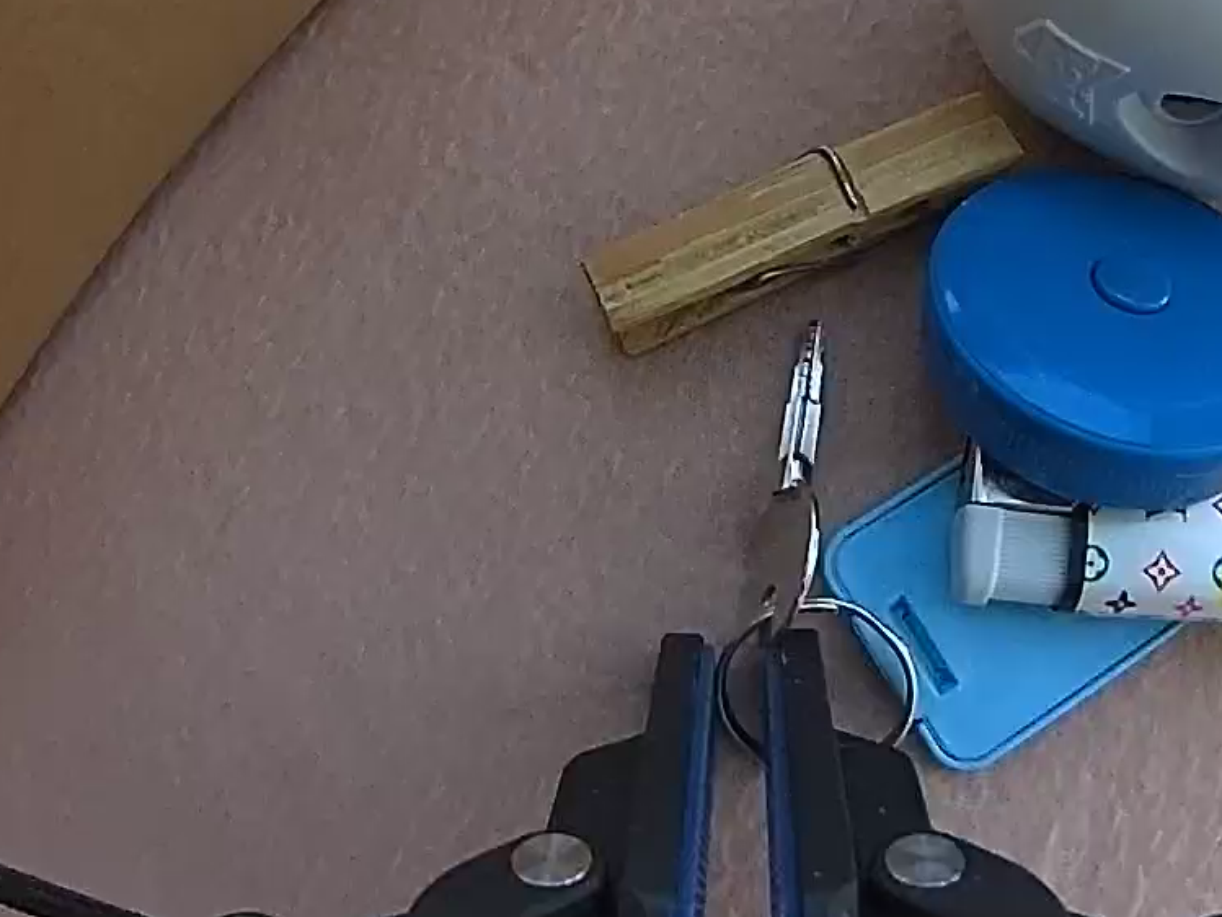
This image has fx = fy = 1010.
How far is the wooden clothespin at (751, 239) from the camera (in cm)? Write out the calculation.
Real span ≈ 5.9 cm
Edge pixels: (602, 310), (1004, 120)
Span in pixels = √((1004 − 602)² + (310 − 120)²) = 445 px
Distance = focal length × real span / span in pixels = 1010 × 5.9 / 445 = 13.4 cm
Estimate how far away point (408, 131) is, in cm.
14.5
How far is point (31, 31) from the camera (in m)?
0.097
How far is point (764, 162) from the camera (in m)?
0.142
